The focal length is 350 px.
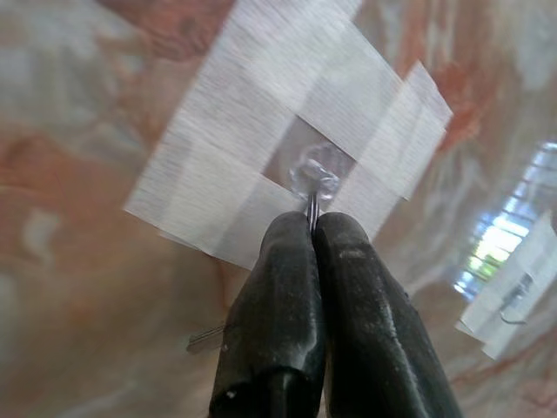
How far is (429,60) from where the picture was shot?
127 mm

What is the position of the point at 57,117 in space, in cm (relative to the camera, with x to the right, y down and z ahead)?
(-5.5, -2.2, 8.7)

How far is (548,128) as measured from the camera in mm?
171

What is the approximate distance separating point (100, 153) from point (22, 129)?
18 millimetres

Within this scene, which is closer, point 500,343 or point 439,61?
point 439,61

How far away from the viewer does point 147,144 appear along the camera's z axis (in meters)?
0.10

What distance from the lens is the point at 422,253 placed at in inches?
6.68

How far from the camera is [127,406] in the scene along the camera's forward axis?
12.7 cm

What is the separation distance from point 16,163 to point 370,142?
0.11m

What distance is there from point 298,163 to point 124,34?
0.06m

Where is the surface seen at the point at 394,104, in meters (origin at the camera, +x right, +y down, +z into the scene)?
(0.043, -0.037, 0.127)

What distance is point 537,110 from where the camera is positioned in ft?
0.53

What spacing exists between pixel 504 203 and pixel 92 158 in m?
0.19

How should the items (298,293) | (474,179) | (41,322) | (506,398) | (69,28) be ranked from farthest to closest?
(506,398)
(474,179)
(41,322)
(69,28)
(298,293)

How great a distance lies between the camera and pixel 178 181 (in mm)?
105

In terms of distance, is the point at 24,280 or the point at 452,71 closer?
the point at 24,280

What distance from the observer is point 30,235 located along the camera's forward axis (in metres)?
0.09
